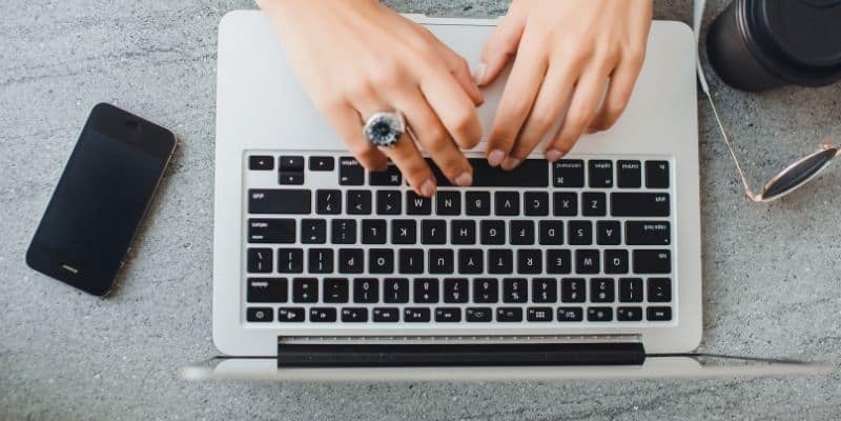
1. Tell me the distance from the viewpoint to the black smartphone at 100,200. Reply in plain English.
It's roughly 635 mm from the lens.
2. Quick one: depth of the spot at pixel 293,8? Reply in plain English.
Roughly 576 mm.
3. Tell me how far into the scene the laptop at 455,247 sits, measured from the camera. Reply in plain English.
618 mm.
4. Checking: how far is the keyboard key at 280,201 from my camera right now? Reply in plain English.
It's about 610 mm away.
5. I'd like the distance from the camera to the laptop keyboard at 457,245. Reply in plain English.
I'd estimate 618 mm.
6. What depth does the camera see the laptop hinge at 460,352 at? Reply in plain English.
I'd estimate 614 mm.
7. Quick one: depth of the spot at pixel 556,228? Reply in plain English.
620 mm or so.
